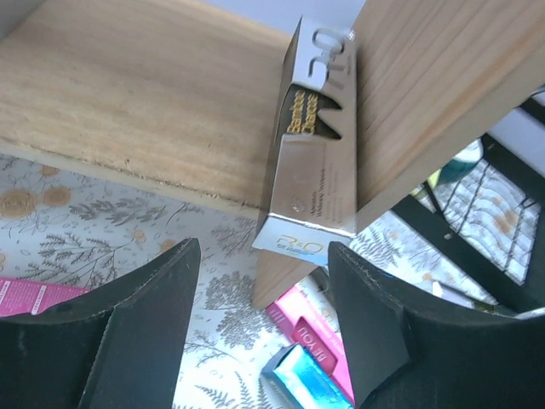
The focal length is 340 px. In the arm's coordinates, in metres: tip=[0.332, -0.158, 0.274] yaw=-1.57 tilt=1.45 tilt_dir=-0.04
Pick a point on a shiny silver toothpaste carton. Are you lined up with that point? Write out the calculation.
Shiny silver toothpaste carton: at (309, 209)
Going straight down, the gripper lands at: (240, 279)
Gap right in the image ≈ 0.021 m
Gap up in the image ≈ 0.020 m
Image right, in the arm's axes = (cos(yaw), sin(yaw)) = (cos(-1.57), sin(-1.57)) = (0.001, -1.000)
Image up, in the arm's axes = (-sin(yaw), cos(yaw)) = (1.000, 0.001)
Move = gap right × image right + gap up × image up = 0.021 × (0.001, -1.000) + 0.020 × (1.000, 0.001) = (0.020, -0.021) m
Target = tip + move = (0.332, -0.158) + (0.020, -0.021) = (0.352, -0.179) m
Length of the move = √(0.020² + (-0.021)²) = 0.029 m
Lined up (within 0.02 m)? 0.029 ≥ 0.02, so no
